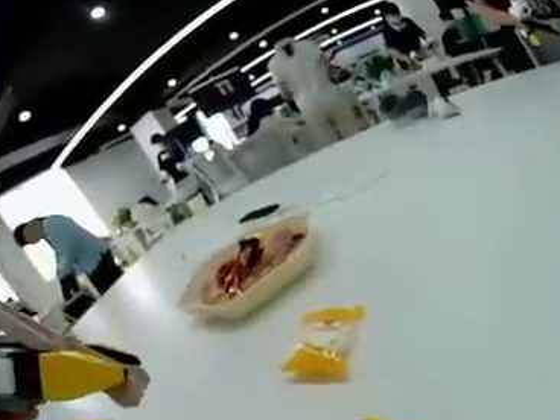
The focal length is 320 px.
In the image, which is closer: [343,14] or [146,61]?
[146,61]

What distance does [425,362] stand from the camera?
6.85 inches

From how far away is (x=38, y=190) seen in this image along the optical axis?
14.034 feet

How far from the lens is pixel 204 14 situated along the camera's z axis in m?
3.429

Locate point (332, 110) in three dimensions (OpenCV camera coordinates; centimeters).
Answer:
(40.5, -76.2, 234.9)

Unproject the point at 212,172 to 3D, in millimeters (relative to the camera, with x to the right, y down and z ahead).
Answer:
(-536, -310, 2563)

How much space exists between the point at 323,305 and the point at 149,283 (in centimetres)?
58.5

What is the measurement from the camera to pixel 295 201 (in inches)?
26.58

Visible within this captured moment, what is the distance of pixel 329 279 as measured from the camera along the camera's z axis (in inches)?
13.04

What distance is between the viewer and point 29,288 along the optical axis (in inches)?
140.48

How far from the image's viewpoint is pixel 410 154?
0.579m

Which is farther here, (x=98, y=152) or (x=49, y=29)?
(x=98, y=152)

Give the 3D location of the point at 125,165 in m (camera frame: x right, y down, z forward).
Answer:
(-2.679, -0.891, 5.235)

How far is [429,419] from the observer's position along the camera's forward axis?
0.136 metres

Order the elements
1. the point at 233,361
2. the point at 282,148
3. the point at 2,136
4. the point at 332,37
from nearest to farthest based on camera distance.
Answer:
the point at 233,361
the point at 282,148
the point at 2,136
the point at 332,37

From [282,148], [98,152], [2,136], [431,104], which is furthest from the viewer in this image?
[98,152]

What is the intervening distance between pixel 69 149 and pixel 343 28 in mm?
5310

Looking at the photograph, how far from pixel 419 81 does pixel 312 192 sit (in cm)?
234.6

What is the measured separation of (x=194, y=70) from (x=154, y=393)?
576.1 cm

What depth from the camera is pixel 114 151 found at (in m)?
5.175

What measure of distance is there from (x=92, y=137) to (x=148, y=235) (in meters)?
2.638

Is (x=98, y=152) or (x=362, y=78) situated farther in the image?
(x=98, y=152)

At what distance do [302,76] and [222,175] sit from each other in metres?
0.989
